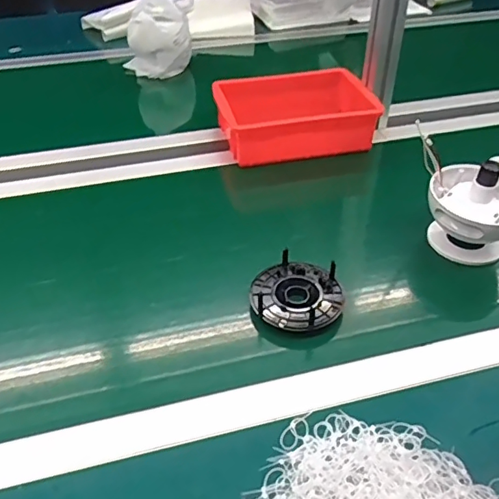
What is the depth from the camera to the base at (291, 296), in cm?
58.3
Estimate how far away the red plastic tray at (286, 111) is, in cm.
83.6
